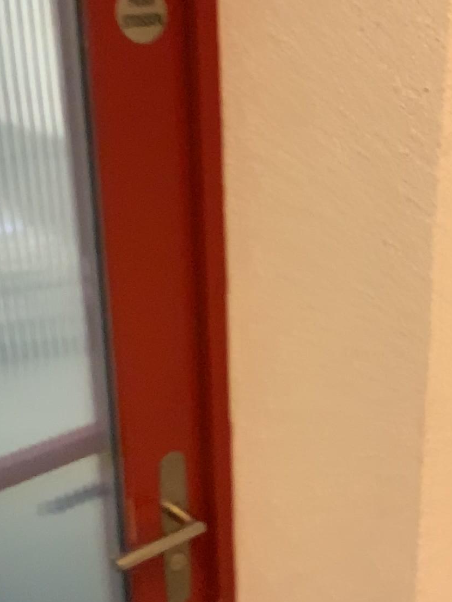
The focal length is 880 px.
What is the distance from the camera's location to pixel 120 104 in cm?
91

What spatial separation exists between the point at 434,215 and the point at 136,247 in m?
0.36

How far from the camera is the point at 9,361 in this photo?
86.9 inches

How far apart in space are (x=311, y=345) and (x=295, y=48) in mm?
306

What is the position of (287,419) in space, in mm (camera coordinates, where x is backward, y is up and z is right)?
(-1007, -135, 70)

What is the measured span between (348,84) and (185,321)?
1.21 ft

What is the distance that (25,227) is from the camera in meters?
2.05

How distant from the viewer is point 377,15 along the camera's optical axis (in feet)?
2.46

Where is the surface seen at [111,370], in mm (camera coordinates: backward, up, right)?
(-1008, -79, -131)

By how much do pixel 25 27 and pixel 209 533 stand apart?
126cm

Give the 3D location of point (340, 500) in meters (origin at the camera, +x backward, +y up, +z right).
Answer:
(-0.97, -0.22, 0.12)

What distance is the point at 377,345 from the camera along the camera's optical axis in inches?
33.5

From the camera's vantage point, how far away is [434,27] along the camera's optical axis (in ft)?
2.28

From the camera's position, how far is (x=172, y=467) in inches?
43.7

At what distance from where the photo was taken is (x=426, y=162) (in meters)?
0.74

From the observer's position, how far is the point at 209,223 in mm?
1014
